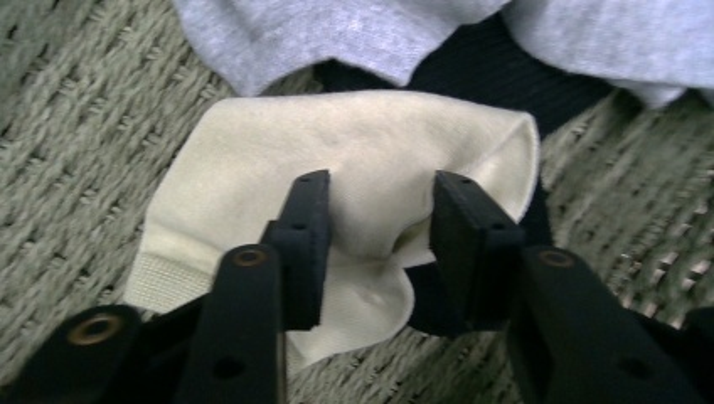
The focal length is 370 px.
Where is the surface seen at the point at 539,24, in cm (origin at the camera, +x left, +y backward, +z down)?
(-5.8, -11.4, -5.6)

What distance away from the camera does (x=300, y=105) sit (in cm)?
10.6

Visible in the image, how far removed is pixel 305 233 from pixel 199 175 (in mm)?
60

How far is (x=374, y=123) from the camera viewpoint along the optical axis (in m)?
0.097

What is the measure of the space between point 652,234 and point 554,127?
0.221 feet

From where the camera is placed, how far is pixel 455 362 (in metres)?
0.147

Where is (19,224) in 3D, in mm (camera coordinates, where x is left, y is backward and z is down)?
(116, -125, 8)

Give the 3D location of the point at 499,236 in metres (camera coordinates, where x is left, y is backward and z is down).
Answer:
(-0.029, -0.074, 0.007)

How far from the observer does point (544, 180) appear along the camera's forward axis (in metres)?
0.141

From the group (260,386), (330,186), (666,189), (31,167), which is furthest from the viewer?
(666,189)

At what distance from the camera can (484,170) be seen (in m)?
0.100

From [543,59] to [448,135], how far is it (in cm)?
5.3

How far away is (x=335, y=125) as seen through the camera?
3.85 inches

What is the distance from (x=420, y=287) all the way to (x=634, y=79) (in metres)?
0.095

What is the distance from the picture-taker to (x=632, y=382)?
0.152 ft

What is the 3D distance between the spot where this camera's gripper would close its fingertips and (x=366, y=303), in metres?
0.031

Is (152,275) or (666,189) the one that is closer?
(152,275)

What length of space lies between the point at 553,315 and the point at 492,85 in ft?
0.288

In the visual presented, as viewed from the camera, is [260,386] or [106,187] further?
[106,187]

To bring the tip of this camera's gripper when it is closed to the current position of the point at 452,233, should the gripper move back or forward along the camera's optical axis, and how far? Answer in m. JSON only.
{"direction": "back", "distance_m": 0.025}

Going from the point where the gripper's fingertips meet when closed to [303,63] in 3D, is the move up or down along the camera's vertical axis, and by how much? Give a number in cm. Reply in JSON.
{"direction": "up", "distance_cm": 4.2}

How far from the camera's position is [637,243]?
14.8cm

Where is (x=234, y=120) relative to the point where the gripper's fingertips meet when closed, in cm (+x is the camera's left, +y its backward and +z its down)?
(4.8, -0.2, -2.8)

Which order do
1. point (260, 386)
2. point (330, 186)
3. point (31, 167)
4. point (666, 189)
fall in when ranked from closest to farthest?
point (260, 386)
point (330, 186)
point (31, 167)
point (666, 189)

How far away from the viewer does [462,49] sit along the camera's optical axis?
4.74 inches

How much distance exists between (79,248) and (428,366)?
0.449 ft
